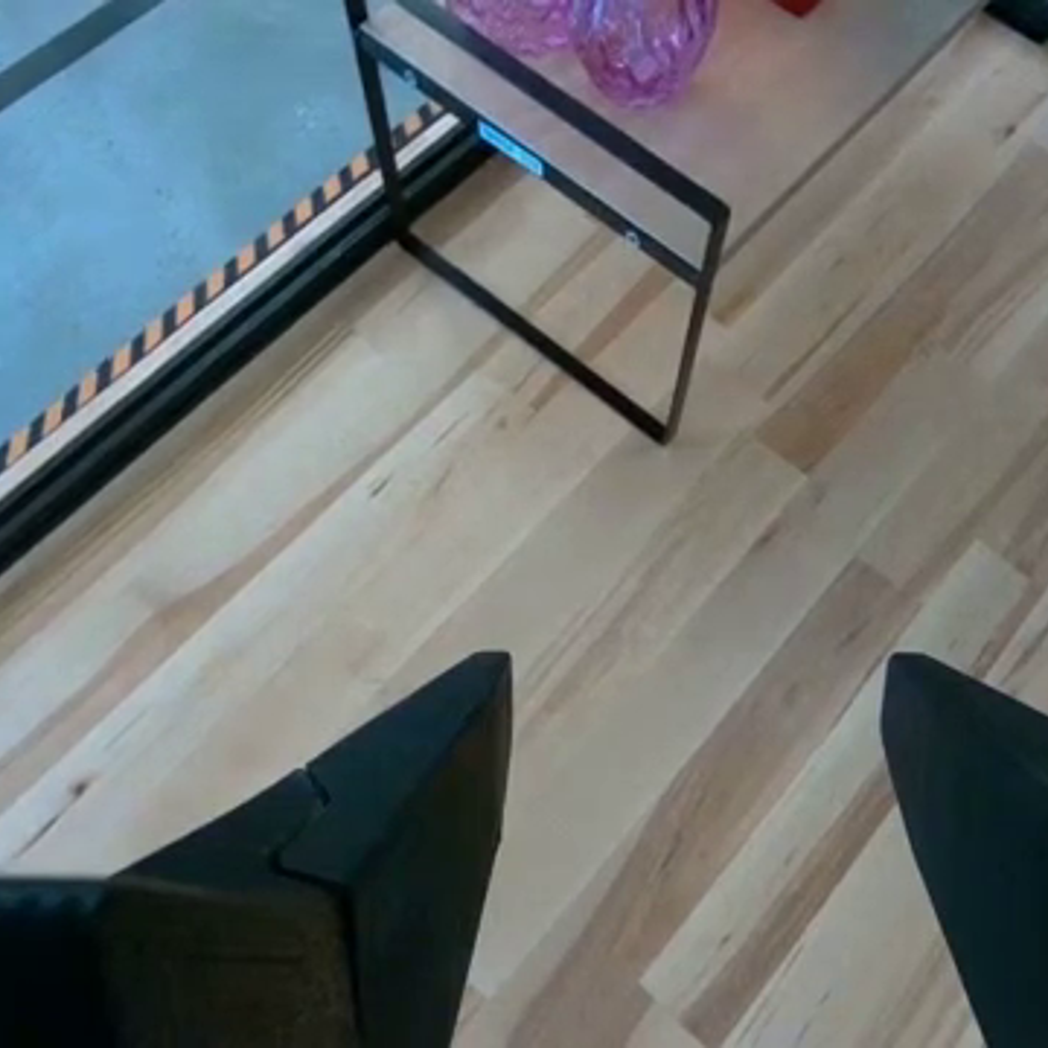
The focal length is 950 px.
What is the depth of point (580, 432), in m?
0.513
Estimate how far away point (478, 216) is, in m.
0.561
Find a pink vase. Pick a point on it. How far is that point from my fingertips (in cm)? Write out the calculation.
Where the fingertips would meet: at (713, 696), depth ≈ 11.0 cm
Pink vase: at (630, 74), depth ≈ 38.8 cm
Ahead = object depth - fingertip depth = 38.8 - 11.0 = 27.8 cm
Right of the fingertips ≈ -0.8 cm
Down from the fingertips ≈ -20.8 cm
Straight-line distance = sqrt(ahead^2 + right^2 + down^2) = sqrt(27.8^2 + (-0.8)^2 + (-20.8)^2) = 34.7 cm
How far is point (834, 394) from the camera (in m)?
0.529
